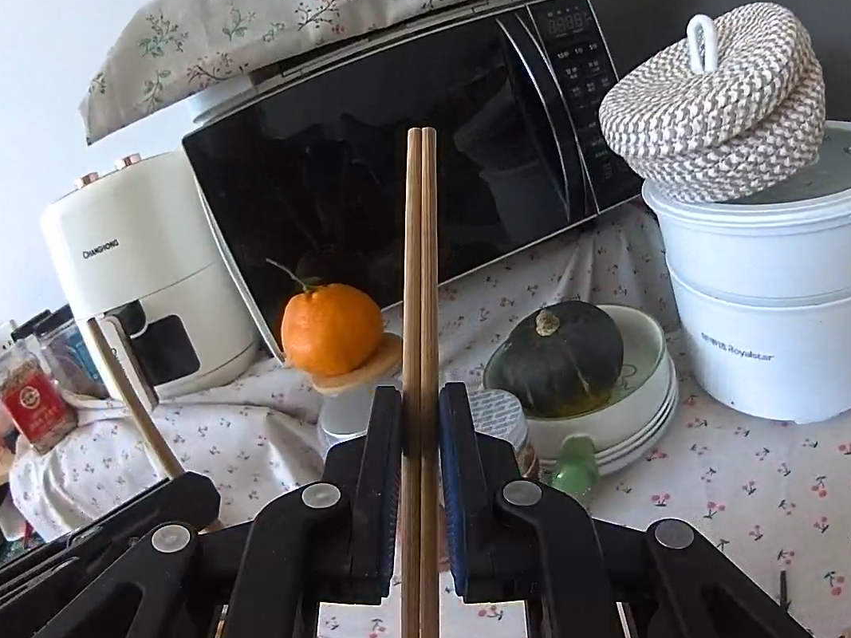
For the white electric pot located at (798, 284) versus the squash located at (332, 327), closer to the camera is the white electric pot.
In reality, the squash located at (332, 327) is 3.2 inches wide.
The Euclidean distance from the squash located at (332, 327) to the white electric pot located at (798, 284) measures 12.8 inches.
